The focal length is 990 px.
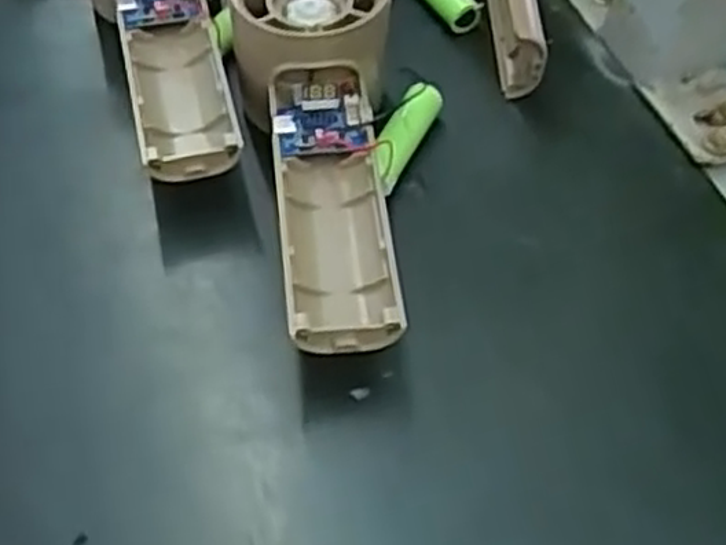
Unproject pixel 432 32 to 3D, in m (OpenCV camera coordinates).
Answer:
(0.029, -0.099, 0.407)

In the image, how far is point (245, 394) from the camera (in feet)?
1.00

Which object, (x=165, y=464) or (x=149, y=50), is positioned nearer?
(x=165, y=464)

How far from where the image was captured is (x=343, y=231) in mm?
319

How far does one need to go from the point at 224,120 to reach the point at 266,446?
11.4cm

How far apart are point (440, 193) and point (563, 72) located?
0.08 meters

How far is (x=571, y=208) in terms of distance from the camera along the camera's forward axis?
352 mm

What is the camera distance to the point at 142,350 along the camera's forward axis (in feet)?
1.03

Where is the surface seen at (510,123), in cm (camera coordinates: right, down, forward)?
(5.6, -5.7, 37.8)

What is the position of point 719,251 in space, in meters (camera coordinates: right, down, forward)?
(0.122, -0.007, 0.344)

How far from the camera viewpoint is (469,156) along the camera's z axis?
36.8 cm

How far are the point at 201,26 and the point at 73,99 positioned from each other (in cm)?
6.1

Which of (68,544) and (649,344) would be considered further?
(649,344)

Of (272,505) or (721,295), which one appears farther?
(721,295)

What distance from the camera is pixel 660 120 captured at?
374mm

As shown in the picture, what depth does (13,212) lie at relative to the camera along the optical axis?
0.35 meters

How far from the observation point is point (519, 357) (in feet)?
1.05

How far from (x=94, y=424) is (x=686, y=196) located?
0.22 m

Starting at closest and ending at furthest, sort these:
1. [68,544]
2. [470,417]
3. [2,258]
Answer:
[68,544], [470,417], [2,258]

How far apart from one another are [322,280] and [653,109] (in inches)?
6.08

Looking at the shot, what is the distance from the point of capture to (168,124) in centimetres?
34.0

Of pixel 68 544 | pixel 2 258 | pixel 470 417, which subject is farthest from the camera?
pixel 2 258

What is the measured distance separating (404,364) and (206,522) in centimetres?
7.7
